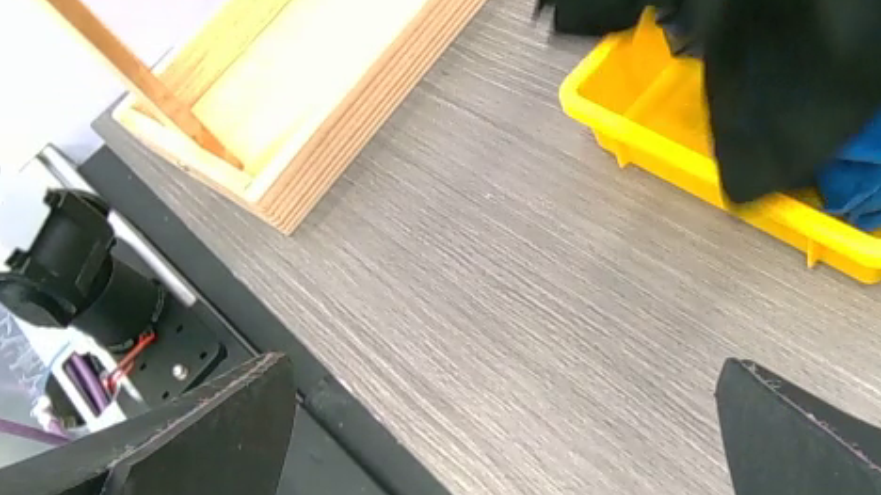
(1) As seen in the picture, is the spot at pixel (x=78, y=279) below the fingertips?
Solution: No.
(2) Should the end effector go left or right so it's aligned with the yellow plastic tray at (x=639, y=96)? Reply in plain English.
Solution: The lateral correction needed for the yellow plastic tray is to the right.
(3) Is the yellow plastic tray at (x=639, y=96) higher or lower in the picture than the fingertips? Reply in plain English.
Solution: In the picture, the yellow plastic tray at (x=639, y=96) appears higher than the fingertips.
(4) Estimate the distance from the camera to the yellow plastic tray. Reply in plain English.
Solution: The camera's distance to the yellow plastic tray comes out to 55.3 cm.
